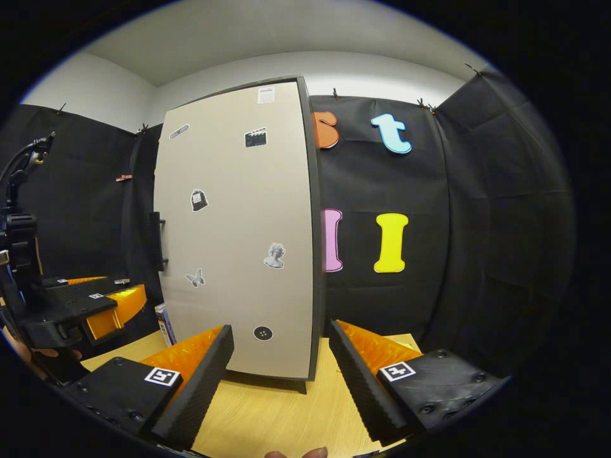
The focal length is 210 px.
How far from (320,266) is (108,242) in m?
1.27

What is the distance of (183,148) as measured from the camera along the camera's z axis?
32.9 cm

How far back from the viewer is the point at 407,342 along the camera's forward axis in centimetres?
55.5

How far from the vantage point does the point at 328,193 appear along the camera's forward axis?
0.81 meters

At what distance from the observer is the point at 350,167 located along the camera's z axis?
0.79 metres

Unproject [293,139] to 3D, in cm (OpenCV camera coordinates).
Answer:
(-1.5, -15.7, 28.9)

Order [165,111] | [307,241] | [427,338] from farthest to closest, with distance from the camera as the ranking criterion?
1. [165,111]
2. [427,338]
3. [307,241]

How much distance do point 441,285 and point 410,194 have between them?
48.2cm

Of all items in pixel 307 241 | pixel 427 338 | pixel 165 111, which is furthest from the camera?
pixel 165 111

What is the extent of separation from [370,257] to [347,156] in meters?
0.48

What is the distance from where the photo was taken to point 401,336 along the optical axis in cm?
61.0

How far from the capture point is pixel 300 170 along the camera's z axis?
11.29 inches

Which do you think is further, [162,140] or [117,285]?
[117,285]

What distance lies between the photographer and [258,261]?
0.30 m

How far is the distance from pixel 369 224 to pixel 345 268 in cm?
22.6

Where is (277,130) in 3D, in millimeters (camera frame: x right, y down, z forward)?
(-40, -183, 295)

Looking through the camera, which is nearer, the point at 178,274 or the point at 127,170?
the point at 178,274

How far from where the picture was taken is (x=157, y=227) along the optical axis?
0.32 meters

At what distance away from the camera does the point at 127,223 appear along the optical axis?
0.82 m

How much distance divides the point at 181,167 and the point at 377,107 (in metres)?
0.92

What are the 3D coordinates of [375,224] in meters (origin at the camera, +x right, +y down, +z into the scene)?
(0.283, -0.020, 0.793)

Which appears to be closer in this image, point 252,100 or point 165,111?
point 252,100

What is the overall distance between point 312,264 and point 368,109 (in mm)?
906
